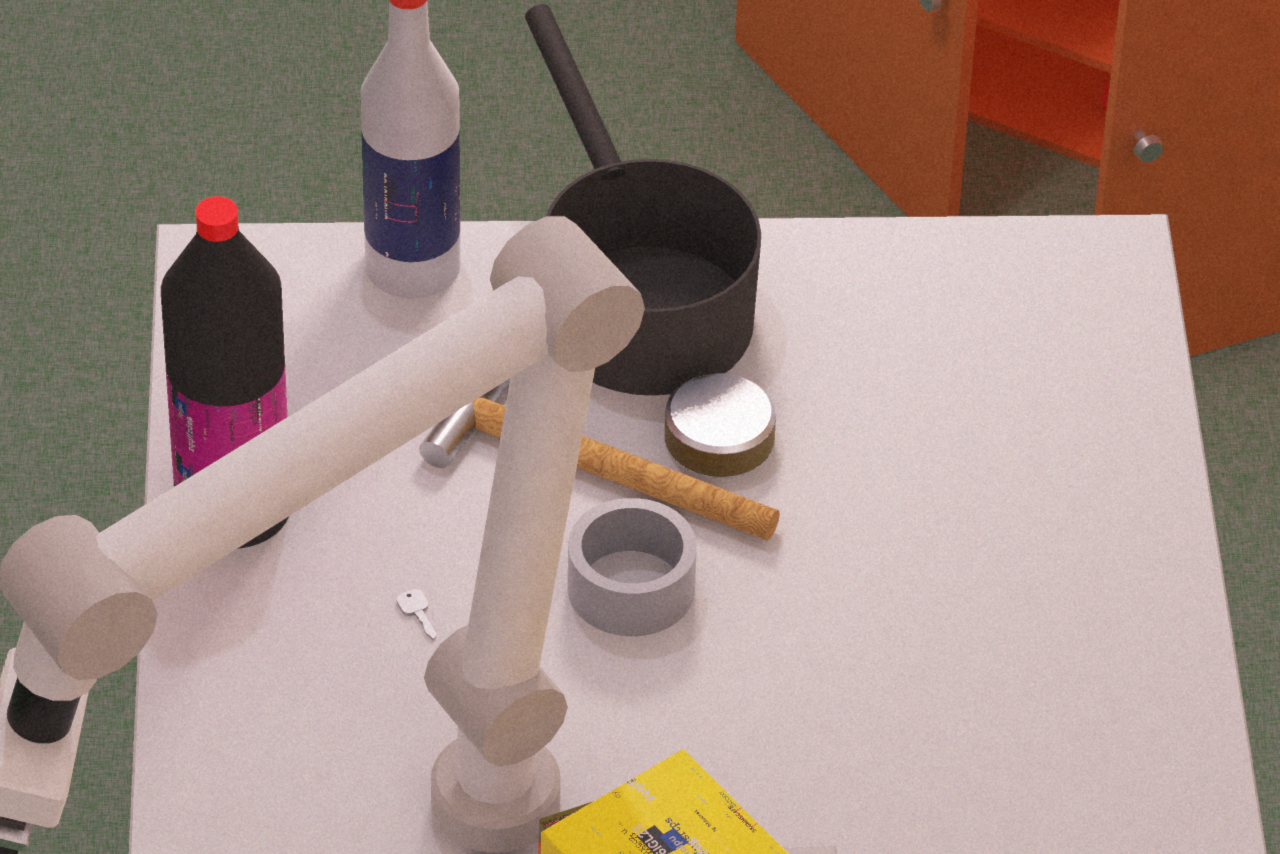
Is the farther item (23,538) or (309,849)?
(309,849)

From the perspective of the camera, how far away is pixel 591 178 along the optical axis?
3930mm

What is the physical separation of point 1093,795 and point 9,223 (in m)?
1.792

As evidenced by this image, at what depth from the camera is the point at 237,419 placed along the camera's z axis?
367.3cm

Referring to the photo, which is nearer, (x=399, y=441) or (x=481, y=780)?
(x=399, y=441)

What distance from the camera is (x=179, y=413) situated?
368.8cm

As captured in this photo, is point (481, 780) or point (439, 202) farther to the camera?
point (439, 202)

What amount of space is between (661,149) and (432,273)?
48.50 inches

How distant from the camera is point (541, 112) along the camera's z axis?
5.189 meters

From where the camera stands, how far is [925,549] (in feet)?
12.427

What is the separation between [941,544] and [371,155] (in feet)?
1.752

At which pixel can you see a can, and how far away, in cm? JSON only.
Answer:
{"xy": [720, 425], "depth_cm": 382.4}

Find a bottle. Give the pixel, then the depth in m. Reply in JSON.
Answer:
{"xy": [221, 345], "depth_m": 3.616}

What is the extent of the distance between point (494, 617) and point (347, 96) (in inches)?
72.39

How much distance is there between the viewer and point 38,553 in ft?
10.195

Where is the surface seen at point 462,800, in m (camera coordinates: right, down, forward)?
(-0.126, 0.266, 3.565)

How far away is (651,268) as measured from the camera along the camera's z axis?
3.985m

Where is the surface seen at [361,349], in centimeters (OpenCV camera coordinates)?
(-21.8, -6.1, 392.2)

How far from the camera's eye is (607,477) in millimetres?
3818
